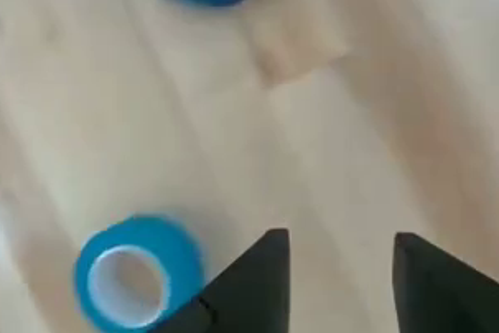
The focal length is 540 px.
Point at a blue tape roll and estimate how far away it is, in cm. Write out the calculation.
Location: (147, 238)
Edge pixels: (83, 310), (188, 235)
Apparent size = sqrt((188 - 83)^2 + (310 - 235)^2) = 129 px
Actual size ≈ 6.4 cm
Distance = focal length * actual size / apparent size = 540 * 6.4 / 129 = 26.8 cm
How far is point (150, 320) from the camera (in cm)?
26.2
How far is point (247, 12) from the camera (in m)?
0.255
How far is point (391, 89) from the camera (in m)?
0.245
